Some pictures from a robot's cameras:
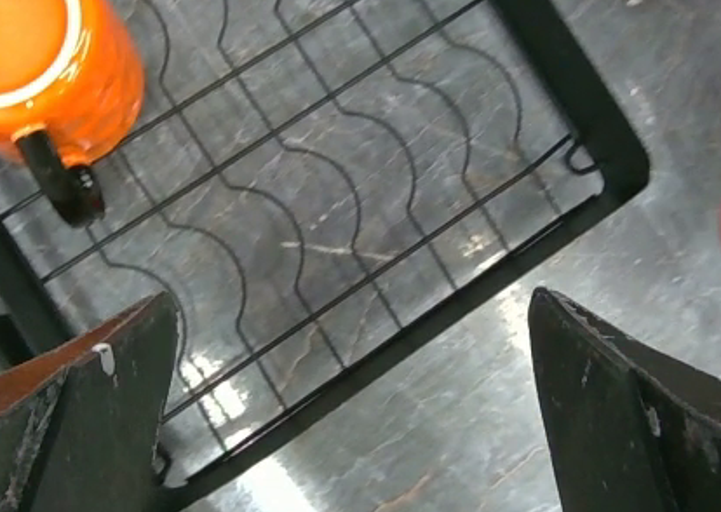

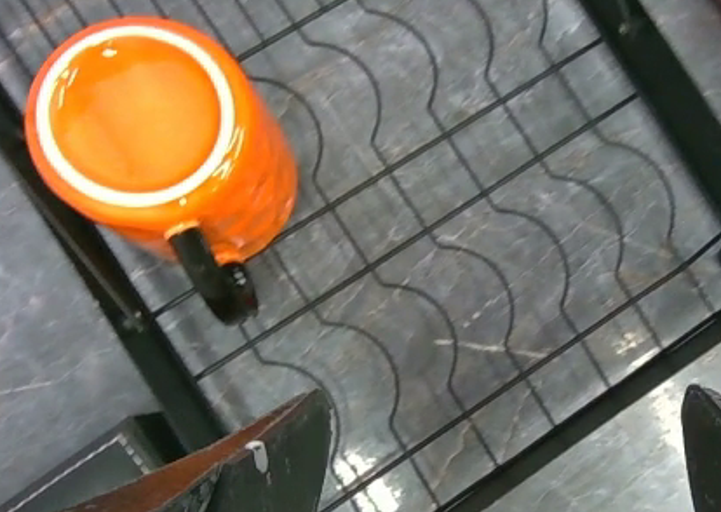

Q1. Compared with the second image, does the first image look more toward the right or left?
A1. right

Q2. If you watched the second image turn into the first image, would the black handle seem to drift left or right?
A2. left

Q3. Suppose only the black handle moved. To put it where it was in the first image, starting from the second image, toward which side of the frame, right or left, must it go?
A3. left

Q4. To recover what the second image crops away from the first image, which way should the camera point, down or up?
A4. down

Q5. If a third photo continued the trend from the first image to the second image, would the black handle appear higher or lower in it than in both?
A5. lower

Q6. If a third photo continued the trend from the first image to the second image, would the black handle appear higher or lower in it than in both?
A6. lower

